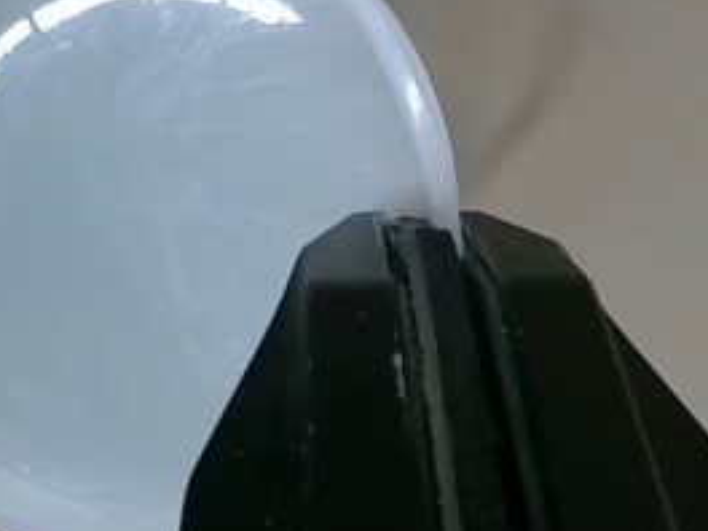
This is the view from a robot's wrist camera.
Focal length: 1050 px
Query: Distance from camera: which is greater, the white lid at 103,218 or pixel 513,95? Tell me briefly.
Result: Pixel 513,95 is deeper.
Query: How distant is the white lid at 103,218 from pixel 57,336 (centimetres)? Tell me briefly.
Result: 1.4 cm
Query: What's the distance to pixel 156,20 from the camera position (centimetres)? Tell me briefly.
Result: About 11.1 cm from the camera.
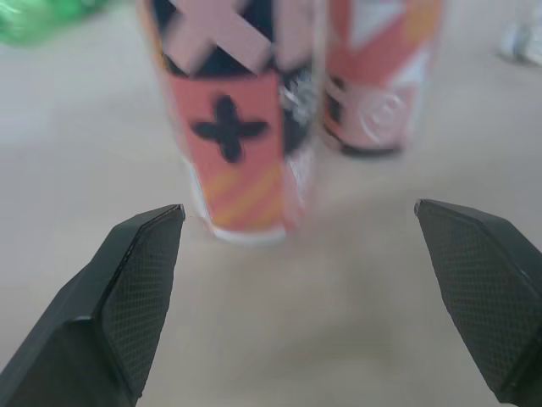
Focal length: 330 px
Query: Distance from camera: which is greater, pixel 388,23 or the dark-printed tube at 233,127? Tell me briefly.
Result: Pixel 388,23 is deeper.
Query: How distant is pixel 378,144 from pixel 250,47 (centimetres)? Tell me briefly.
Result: 12.2 cm
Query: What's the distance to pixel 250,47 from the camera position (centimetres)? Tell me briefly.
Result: About 10.7 cm from the camera.
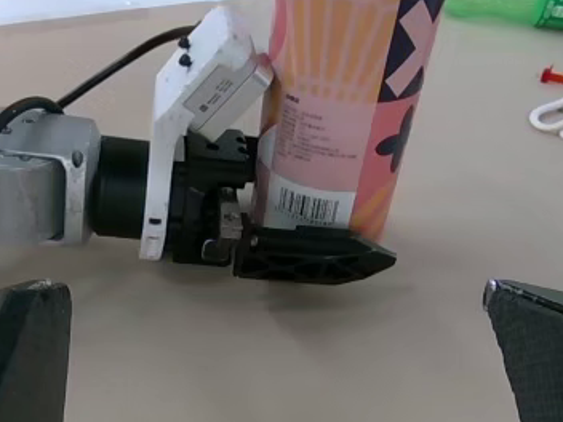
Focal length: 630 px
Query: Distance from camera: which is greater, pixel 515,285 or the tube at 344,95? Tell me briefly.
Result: The tube at 344,95 is deeper.
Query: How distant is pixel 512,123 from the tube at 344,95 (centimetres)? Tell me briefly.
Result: 27.2 cm
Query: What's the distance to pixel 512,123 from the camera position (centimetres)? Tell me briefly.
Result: About 49.8 cm from the camera.
